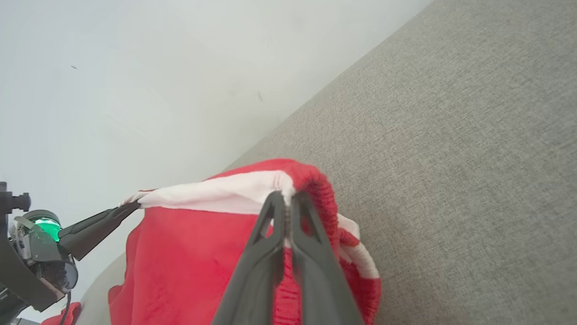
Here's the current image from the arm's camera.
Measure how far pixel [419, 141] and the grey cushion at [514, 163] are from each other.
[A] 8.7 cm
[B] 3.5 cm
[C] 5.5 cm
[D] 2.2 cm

C

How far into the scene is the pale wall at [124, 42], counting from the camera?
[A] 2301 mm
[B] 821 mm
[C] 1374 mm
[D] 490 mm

D

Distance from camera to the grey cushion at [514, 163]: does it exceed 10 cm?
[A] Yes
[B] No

A

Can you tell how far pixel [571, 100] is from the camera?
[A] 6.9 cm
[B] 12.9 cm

B

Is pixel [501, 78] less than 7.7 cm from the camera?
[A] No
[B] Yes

A

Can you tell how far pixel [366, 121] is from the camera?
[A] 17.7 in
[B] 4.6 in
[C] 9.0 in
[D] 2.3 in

C

